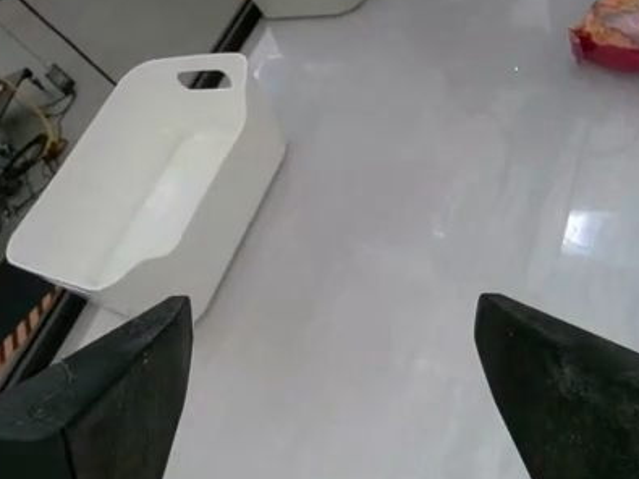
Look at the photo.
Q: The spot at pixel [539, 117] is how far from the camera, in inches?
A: 13.3
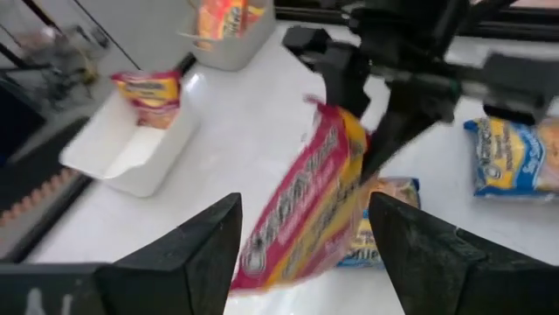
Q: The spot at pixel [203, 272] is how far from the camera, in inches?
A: 2.7
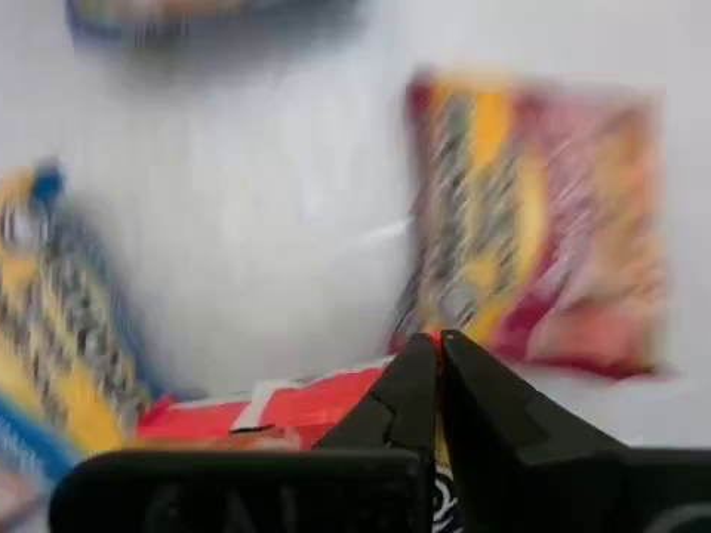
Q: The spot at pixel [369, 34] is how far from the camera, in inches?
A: 9.4
